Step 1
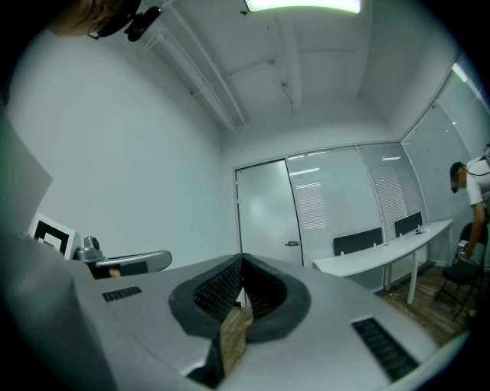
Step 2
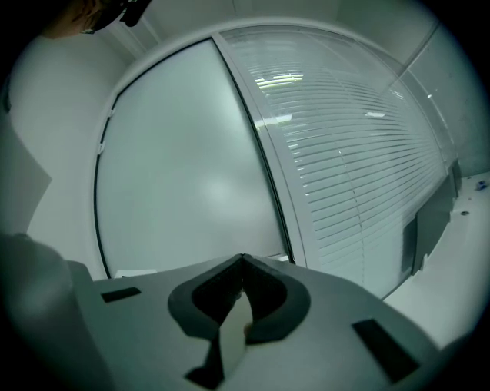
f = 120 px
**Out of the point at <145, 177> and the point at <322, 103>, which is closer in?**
the point at <322, 103>

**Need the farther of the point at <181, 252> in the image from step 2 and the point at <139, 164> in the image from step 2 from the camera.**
the point at <139, 164> in the image from step 2

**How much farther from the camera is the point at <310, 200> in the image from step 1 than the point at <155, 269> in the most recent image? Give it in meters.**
1.26 meters

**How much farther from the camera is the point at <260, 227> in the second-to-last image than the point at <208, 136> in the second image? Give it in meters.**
1.40 meters

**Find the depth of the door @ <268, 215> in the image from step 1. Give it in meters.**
1.71 meters

